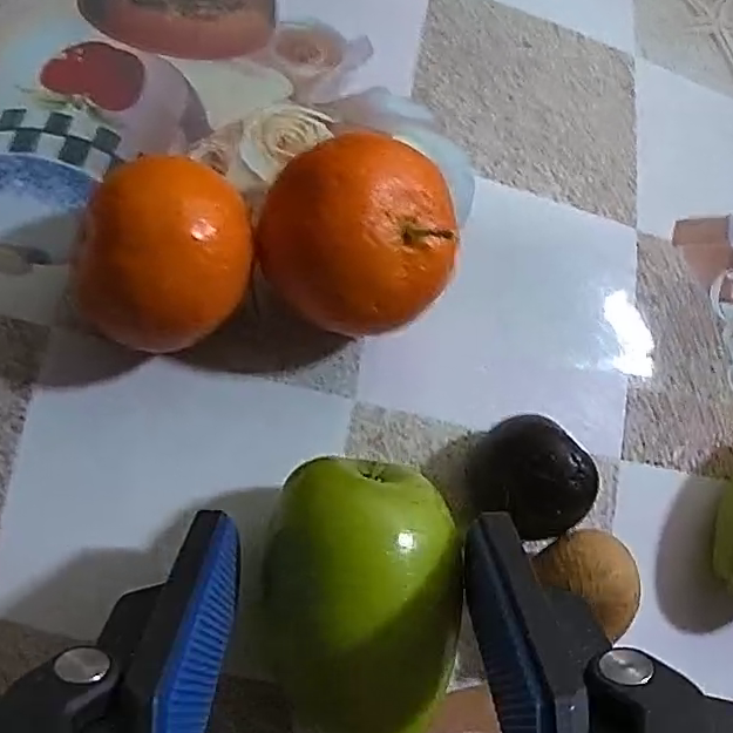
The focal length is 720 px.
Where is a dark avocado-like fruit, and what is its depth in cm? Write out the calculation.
Location: (530, 469)
Edges: (483, 436), (577, 524)
Apparent size = sqrt((577 - 483)^2 + (524 - 436)^2) = 129 px
Physical size ≈ 2.6 cm
Depth = focal length * physical size / apparent size = 720 * 2.6 / 129 = 14.5 cm
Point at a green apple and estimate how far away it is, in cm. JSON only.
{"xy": [361, 581], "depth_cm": 11.1}
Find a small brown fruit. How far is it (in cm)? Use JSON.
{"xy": [589, 565], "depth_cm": 13.1}
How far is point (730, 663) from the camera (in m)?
0.154
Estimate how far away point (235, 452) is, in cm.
14.5
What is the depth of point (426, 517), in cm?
11.8
